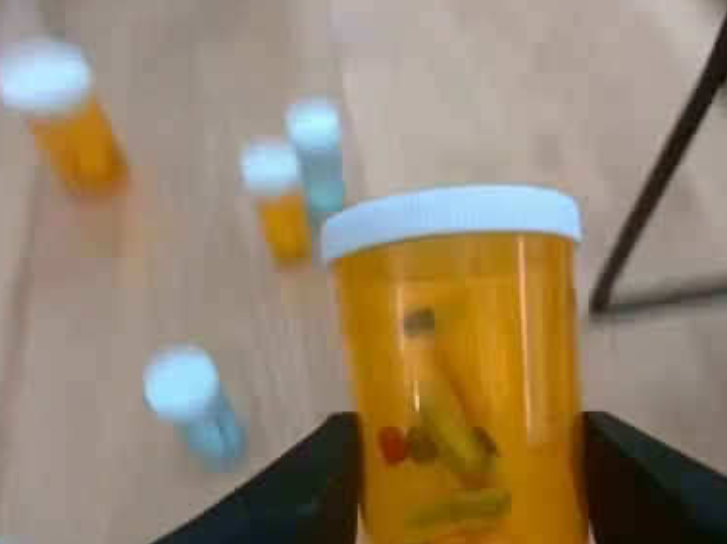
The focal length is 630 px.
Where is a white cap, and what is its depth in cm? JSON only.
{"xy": [474, 208], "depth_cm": 8.8}
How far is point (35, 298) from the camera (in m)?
0.322
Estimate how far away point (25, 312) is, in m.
0.317
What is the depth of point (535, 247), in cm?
9.2
